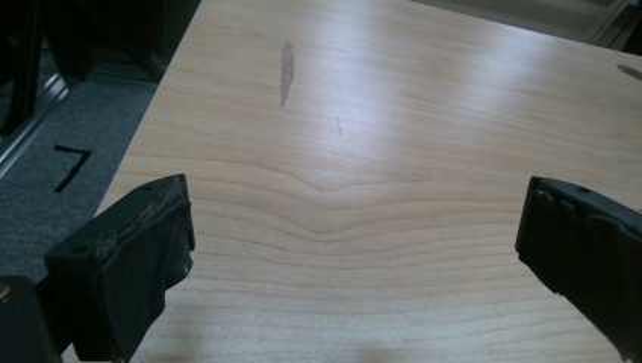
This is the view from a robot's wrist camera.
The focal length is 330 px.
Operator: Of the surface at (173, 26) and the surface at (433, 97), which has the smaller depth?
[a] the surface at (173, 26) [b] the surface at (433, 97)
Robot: b
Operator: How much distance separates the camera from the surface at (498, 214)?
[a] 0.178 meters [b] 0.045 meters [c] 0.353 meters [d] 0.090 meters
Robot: a
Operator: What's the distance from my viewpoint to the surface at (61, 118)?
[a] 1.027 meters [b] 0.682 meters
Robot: a
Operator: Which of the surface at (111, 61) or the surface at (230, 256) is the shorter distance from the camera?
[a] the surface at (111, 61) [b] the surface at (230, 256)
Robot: b
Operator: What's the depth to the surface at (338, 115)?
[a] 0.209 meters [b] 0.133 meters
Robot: a
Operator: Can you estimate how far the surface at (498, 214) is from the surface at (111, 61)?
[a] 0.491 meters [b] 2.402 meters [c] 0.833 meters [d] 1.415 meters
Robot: d
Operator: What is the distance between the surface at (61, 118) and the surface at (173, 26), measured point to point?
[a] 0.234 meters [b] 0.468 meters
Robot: b
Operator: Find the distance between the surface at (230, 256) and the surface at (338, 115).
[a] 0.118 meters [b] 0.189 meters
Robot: a
